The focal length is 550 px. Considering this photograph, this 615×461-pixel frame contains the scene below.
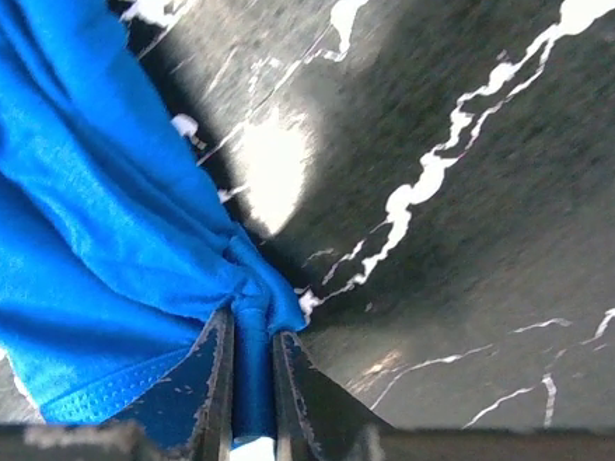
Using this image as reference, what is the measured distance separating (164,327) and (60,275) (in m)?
0.029

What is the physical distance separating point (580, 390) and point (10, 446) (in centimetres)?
14.5

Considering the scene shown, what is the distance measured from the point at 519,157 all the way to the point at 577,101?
0.016m

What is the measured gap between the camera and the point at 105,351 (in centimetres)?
13.8

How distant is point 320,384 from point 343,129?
62 millimetres

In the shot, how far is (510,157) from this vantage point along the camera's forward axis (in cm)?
12.6

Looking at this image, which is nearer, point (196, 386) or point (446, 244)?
point (196, 386)

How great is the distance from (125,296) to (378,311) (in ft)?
0.217

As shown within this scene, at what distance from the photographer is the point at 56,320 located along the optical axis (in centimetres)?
13.7

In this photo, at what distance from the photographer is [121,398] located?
0.447 ft

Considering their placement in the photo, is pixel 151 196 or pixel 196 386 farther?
pixel 151 196

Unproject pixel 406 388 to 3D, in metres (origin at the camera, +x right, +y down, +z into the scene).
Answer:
(0.027, 0.044, 0.152)

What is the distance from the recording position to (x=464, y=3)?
4.63 inches

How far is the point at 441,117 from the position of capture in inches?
4.96

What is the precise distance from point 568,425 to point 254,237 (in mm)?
97

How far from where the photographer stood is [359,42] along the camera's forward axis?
12.4cm

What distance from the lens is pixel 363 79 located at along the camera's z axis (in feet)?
0.414

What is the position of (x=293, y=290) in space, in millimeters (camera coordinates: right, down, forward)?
(-4, 16, 148)

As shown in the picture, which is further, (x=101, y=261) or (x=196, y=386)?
(x=101, y=261)

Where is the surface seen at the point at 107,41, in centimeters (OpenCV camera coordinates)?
(-4.5, -4.2, 12.2)

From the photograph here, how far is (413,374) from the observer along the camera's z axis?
0.493ft
